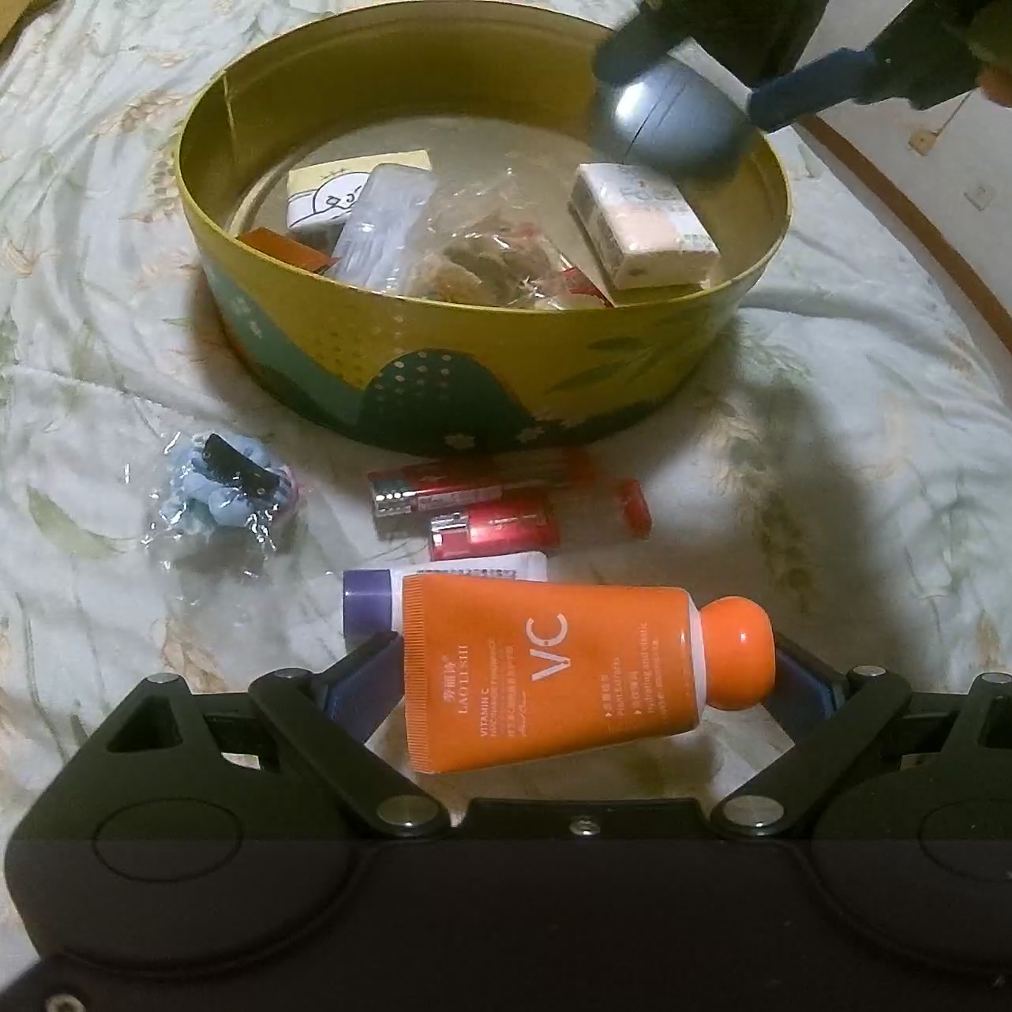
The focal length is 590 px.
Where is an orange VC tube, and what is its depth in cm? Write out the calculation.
Pixel: (515, 671)
Endpoints: (587, 585), (591, 747)
Span in pixels = √((591 - 587)² + (747 - 585)²) = 162 px
Physical span ≈ 3.9 cm
Depth = focal length · physical span / span in pixels = 590 · 3.9 / 162 = 14.2 cm
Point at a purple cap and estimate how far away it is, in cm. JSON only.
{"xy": [365, 590], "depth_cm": 17.1}
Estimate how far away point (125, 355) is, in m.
0.18
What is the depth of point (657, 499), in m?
0.23
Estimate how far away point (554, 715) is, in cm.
12.8
